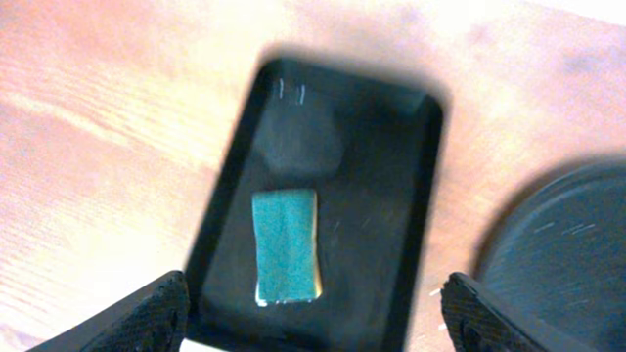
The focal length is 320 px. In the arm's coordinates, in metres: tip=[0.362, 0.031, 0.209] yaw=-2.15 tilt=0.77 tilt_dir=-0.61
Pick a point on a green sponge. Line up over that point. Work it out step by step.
Green sponge: pixel (285, 243)
Where the gripper would land: (305, 282)
Gap right in the image ~ -0.019 m
Gap up in the image ~ 0.032 m
Image right, in the arm's axes = (cos(yaw), sin(yaw)) = (cos(-2.15), sin(-2.15)) = (-0.547, -0.837)
Image up, in the arm's axes = (-sin(yaw), cos(yaw)) = (0.837, -0.547)
Move = gap right * image right + gap up * image up = -0.019 * (-0.547, -0.837) + 0.032 * (0.837, -0.547) = (0.037, -0.002) m
Goal = tip + move = (0.362, 0.031) + (0.037, -0.002) = (0.399, 0.029) m
Distance to move = sqrt(0.037**2 + (-0.002)**2) = 0.037 m
Already lined up (within 0.02 m)? 0.037 >= 0.02, so no
